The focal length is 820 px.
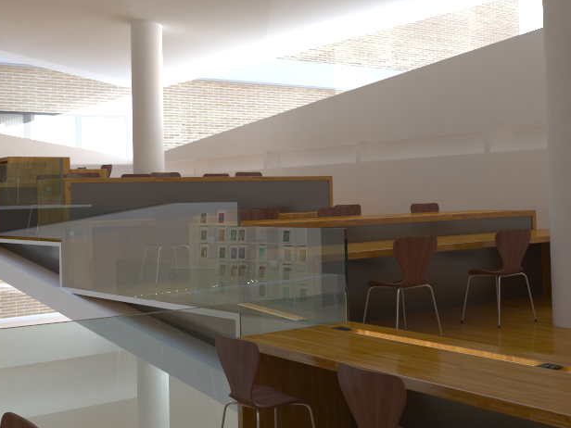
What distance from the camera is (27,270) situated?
28.3 feet

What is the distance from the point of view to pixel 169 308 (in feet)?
21.2

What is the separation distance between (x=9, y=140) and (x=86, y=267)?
25.8 ft

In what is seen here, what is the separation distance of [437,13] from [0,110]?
863 centimetres

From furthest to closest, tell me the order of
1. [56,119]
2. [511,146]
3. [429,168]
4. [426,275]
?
[56,119] → [429,168] → [511,146] → [426,275]

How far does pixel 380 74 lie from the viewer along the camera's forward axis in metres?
10.3

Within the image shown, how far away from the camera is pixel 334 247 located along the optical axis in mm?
4952

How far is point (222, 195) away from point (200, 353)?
4602 millimetres

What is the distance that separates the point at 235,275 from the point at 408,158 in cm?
448

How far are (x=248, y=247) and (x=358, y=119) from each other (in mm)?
5194

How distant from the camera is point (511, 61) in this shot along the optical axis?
27.5 ft

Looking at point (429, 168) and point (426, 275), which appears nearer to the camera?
point (426, 275)

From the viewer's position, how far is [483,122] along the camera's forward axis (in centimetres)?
872

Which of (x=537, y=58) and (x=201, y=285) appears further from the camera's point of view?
(x=537, y=58)

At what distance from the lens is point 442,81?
9200mm

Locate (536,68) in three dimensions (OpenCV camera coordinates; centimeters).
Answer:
(254, -148, 810)

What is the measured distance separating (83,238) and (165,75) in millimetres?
8111

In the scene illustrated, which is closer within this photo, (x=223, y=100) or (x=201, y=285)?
(x=201, y=285)

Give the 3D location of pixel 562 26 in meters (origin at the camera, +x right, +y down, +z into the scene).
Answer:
(1.95, -1.32, 5.60)

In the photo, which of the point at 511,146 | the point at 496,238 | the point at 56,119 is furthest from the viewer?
the point at 56,119

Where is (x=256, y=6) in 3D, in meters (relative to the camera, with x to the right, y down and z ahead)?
(-0.36, -2.58, 10.16)

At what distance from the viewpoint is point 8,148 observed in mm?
14603

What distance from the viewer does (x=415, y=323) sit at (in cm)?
611
